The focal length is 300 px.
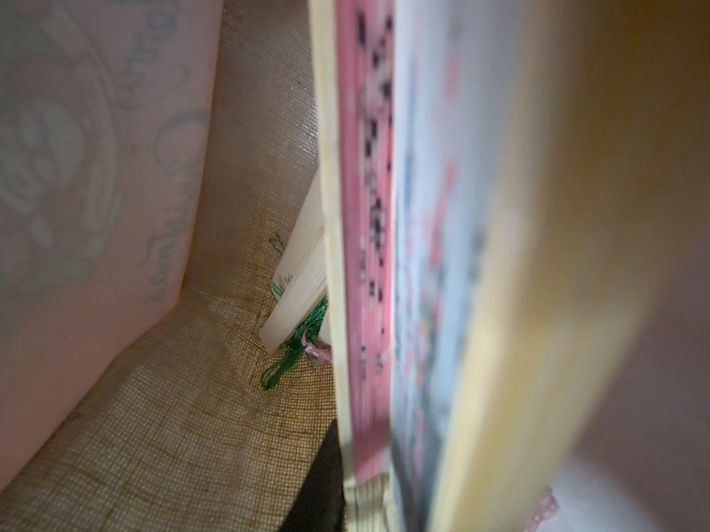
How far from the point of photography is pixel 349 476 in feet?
0.211

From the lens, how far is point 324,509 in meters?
0.063

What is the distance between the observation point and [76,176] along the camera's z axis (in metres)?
0.119

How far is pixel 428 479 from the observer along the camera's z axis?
6.9 centimetres

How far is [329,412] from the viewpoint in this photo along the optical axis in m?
0.205

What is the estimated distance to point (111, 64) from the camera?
0.113 meters

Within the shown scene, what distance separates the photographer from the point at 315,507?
63 millimetres
